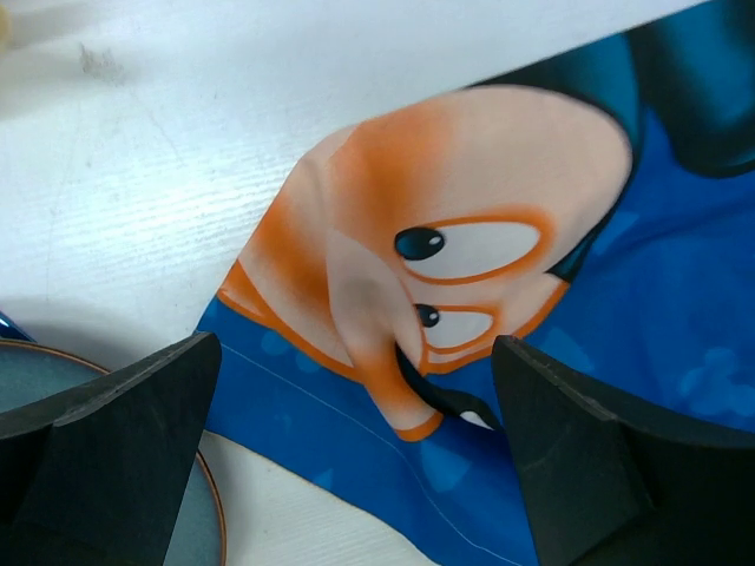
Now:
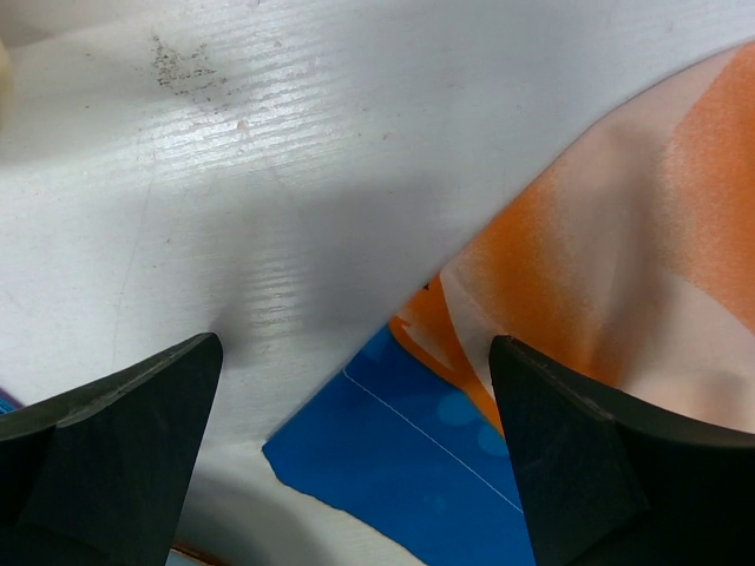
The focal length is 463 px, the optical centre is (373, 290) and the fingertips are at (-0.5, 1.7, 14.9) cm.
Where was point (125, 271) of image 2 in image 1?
[59, 185]
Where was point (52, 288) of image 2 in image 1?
[9, 200]
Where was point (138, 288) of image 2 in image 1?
[68, 197]
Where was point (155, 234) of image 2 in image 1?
[79, 160]
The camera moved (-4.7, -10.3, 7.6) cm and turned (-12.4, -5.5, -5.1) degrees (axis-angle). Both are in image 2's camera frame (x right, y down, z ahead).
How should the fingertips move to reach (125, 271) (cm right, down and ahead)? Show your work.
Match in image 1: (59, 185)
Lens distortion: small
With the camera's turn undone = (59, 185) rotated by (12.4, 5.5, 5.1) degrees = (113, 55)
Parallax in y = 55 - 271 = -216 px
Pixels from centre = 55 - 290 = -235 px
Depth = (focal length * move down - pixels from centre * move ahead) / parallax = (463 * (-10.3) - (-235) * 7.6) / (-216) = (-4768.9 - (-1786)) / (-216) = -2982.9 / (-216) = 13.8 cm
Right of the camera = (x - centre x) * depth / focal length = (125 - 373) * 13.8 / 463 = -7.4 cm
Down from the camera = (y - centre y) * depth / focal length = (271 - 290) * 13.8 / 463 = -0.6 cm
From the fingertips = (right, down, depth) - fingertips = (-7.4, -0.6, 13.8) - (-0.5, 1.7, 14.9) = (-6.9, -2.3, -1.1) cm
Is that point where the fingertips would close? no
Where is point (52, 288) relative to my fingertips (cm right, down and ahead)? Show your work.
Match in image 1: (9, 200)
Lens distortion: small
With the camera's turn undone = (9, 200) rotated by (12.4, 5.5, 5.1) degrees = (67, 69)
Parallax in y = 69 - 288 = -219 px
Pixels from centre = 69 - 290 = -221 px
Depth = (focal length * move down - pixels from centre * move ahead) / parallax = (463 * (-10.3) - (-221) * 7.6) / (-219) = (-4768.9 - (-1679.6)) / (-219) = -3089.3 / (-219) = 14.1 cm
Right of the camera = (x - centre x) * depth / focal length = (52 - 373) * 14.1 / 463 = -9.8 cm
Down from the camera = (y - centre y) * depth / focal length = (288 - 290) * 14.1 / 463 = -0.1 cm
From the fingertips = (right, down, depth) - fingertips = (-9.8, -0.1, 14.1) - (-0.5, 1.7, 14.9) = (-9.3, -1.8, -0.8) cm
Is that point where the fingertips would close? no
